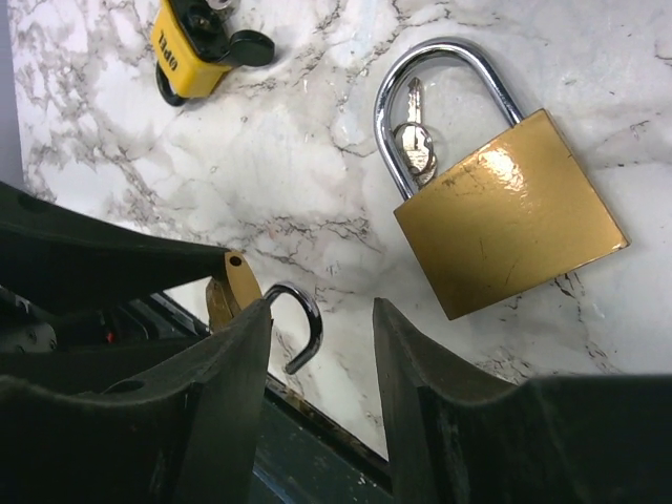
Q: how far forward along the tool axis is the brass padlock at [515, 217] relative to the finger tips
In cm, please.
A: approx. 1.5 centimeters
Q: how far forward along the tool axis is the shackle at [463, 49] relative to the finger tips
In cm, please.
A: approx. 7.4 centimeters
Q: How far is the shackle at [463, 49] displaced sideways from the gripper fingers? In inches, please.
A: 2.1 inches right
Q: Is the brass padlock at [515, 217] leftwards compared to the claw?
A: no
